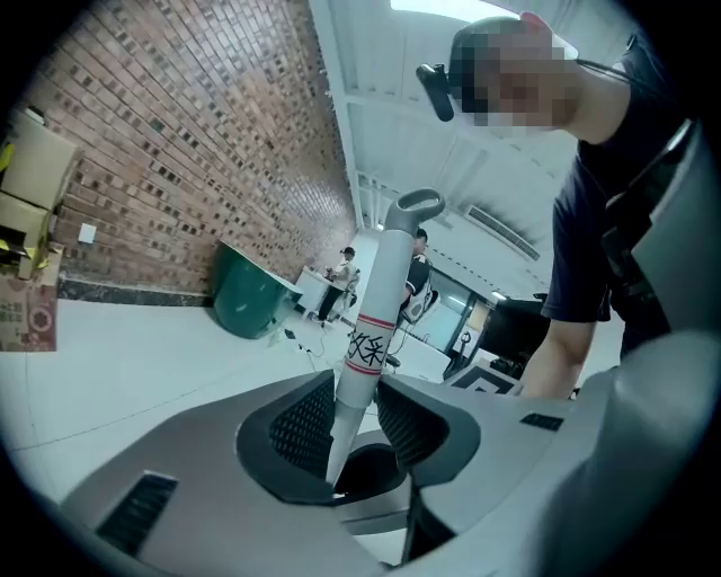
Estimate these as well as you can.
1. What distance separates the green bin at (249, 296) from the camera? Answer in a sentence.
In this image, the depth of the green bin at (249, 296) is roughly 1.161 m.
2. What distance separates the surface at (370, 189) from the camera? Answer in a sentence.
In this image, the depth of the surface at (370, 189) is roughly 3.215 m.
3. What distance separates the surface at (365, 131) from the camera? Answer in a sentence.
In this image, the depth of the surface at (365, 131) is roughly 1.983 m.
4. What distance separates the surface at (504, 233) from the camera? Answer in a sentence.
In this image, the depth of the surface at (504, 233) is roughly 2.391 m.
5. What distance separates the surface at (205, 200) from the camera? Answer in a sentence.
In this image, the depth of the surface at (205, 200) is roughly 0.916 m.
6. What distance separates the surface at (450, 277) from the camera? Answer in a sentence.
In this image, the depth of the surface at (450, 277) is roughly 4.926 m.
